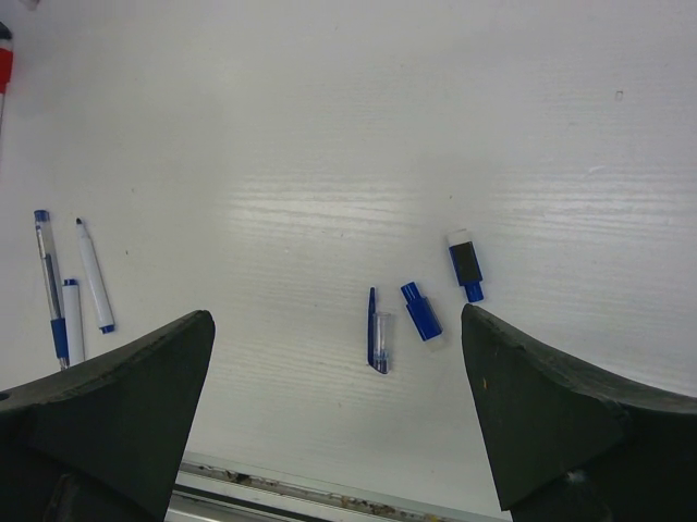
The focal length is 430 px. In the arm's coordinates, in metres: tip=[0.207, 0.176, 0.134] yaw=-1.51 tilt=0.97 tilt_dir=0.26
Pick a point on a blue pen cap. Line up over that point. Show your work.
Blue pen cap: pixel (419, 309)
Spot straight below the gripper: (394, 308)
Error right in the image ≈ 0.016 m
Error up in the image ≈ -0.001 m
Image right, in the arm's axes = (cos(yaw), sin(yaw)) = (cos(-1.51), sin(-1.51)) = (0.061, -0.998)
Image up, in the arm's axes = (-sin(yaw), cos(yaw)) = (0.998, 0.061)
Move = error right · image right + error up · image up = 0.016 · (0.061, -0.998) + (-0.001) · (0.998, 0.061) = (0.000, -0.016) m
Target = tip + move = (0.207, 0.176) + (0.000, -0.016) = (0.207, 0.160) m
Distance to move = √(0.000² + (-0.016)²) = 0.016 m
Already lined up (within 0.02 m)? 0.016 < 0.02, so yes
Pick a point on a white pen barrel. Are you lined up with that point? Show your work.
White pen barrel: pixel (105, 320)
Spot straight below the gripper: (394, 308)
Error right in the image ≈ -0.210 m
Error up in the image ≈ -0.009 m
Image right, in the arm's axes = (cos(yaw), sin(yaw)) = (cos(-1.51), sin(-1.51)) = (0.061, -0.998)
Image up, in the arm's axes = (-sin(yaw), cos(yaw)) = (0.998, 0.061)
Move = error right · image right + error up · image up = -0.210 · (0.061, -0.998) + (-0.009) · (0.998, 0.061) = (-0.022, 0.209) m
Target = tip + move = (0.207, 0.176) + (-0.022, 0.209) = (0.185, 0.385) m
Distance to move = √((-0.022)² + 0.209²) = 0.210 m
Lined up (within 0.02 m)? 0.210 ≥ 0.02, so no
